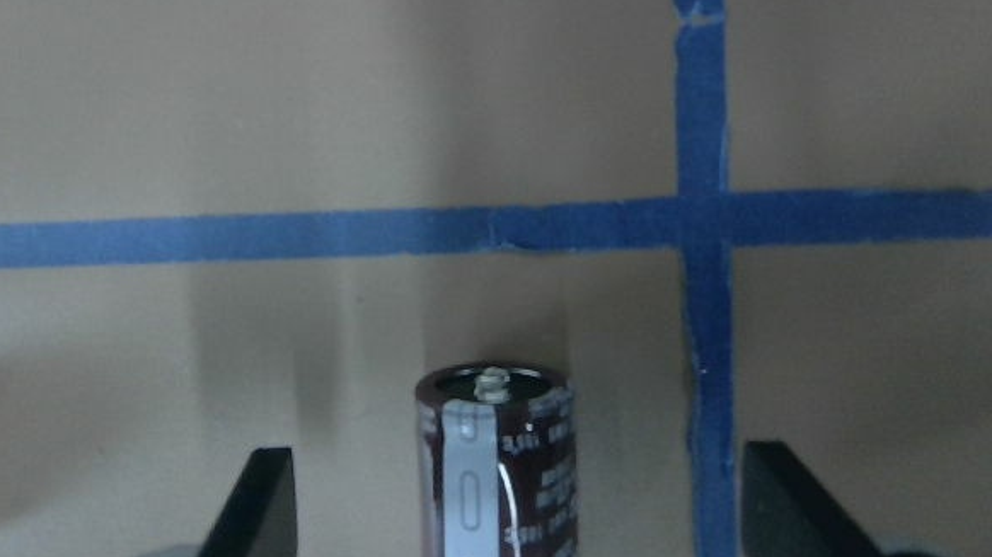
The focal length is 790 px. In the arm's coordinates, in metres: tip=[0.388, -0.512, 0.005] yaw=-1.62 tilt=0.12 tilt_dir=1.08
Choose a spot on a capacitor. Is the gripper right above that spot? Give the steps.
Capacitor: pixel (495, 479)
Spot straight below the gripper: (512, 467)
Offset right in the image ≈ -0.001 m
Offset up in the image ≈ 0.009 m
Image right, in the arm's axes = (cos(yaw), sin(yaw)) = (cos(-1.62), sin(-1.62)) = (-0.049, -0.999)
Image up, in the arm's axes = (-sin(yaw), cos(yaw)) = (0.999, -0.049)
Move = offset right × image right + offset up × image up = -0.001 × (-0.049, -0.999) + 0.009 × (0.999, -0.049) = (0.009, 0.001) m
New position = tip + move = (0.388, -0.512) + (0.009, 0.001) = (0.397, -0.511) m
Distance to move = √(0.009² + 0.001²) = 0.009 m
Lined up (within 0.02 m)? 0.009 < 0.02, so yes
